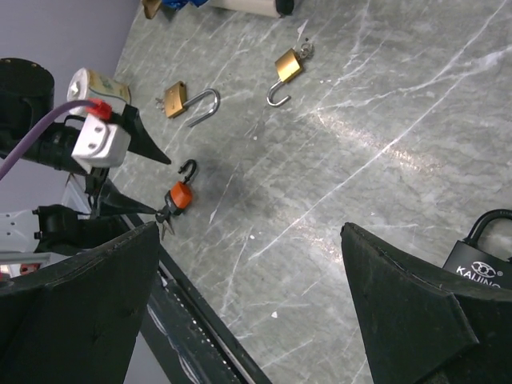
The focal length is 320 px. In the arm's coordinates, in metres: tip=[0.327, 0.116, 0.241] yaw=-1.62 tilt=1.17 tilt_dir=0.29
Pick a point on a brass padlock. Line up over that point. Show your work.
Brass padlock: at (289, 64)
Spot straight below the gripper: (394, 238)
Gap right in the image ≈ -0.116 m
Gap up in the image ≈ 0.232 m
Image right, in the arm's axes = (cos(yaw), sin(yaw)) = (cos(-1.62), sin(-1.62)) = (-0.049, -0.999)
Image up, in the arm's axes = (-sin(yaw), cos(yaw)) = (0.999, -0.049)
Move = gap right * image right + gap up * image up = -0.116 * (-0.049, -0.999) + 0.232 * (0.999, -0.049) = (0.237, 0.105) m
New position = tip + move = (0.327, 0.116) + (0.237, 0.105) = (0.564, 0.221) m
Distance to move = sqrt(0.237^2 + 0.105^2) = 0.259 m
Lined up to begin with (within 0.02 m)? 0.259 >= 0.02, so no
